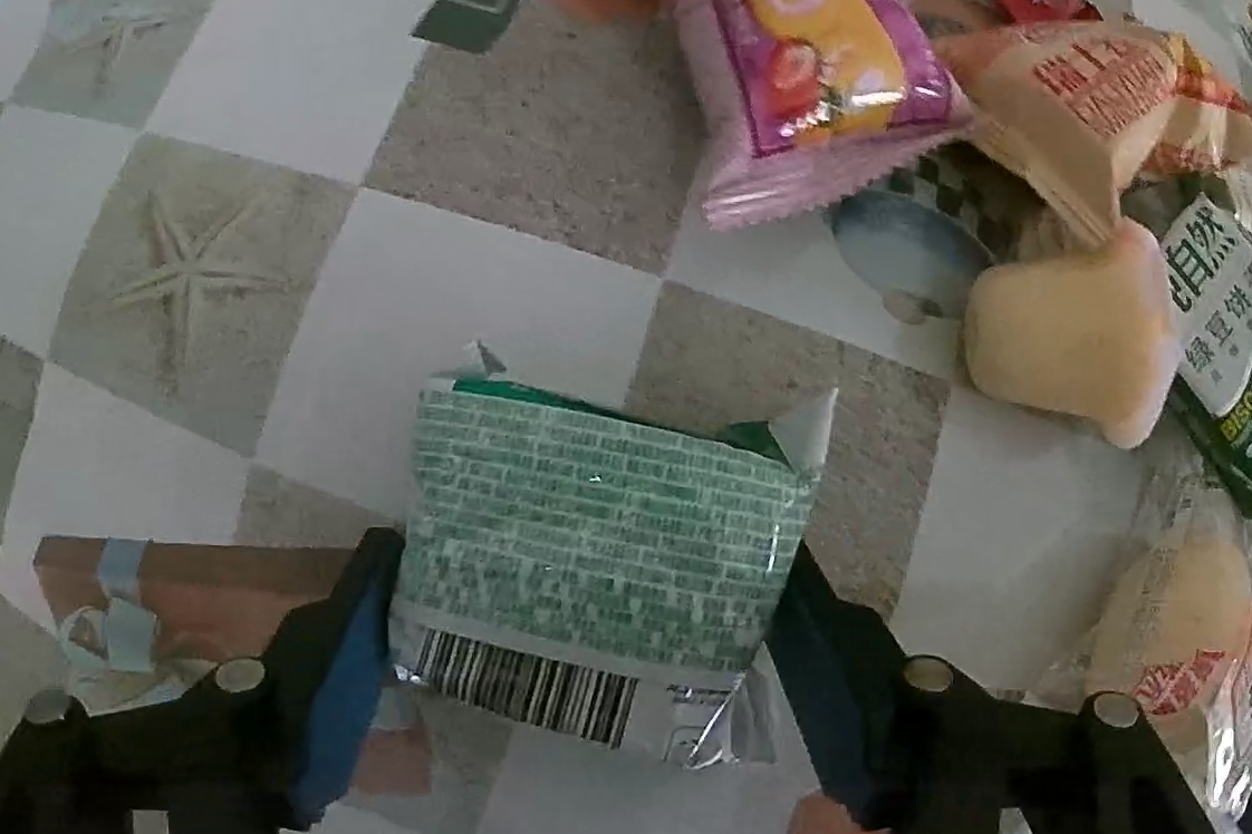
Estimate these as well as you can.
The green wafer pack at (x=600, y=525) and the checked desk at (x=222, y=126) sit about 12.3cm from each other.
To grasp the green wafer pack at (x=600, y=525), the gripper must open about 5.6cm.
The depth of the checked desk at (x=222, y=126) is 13.7cm.
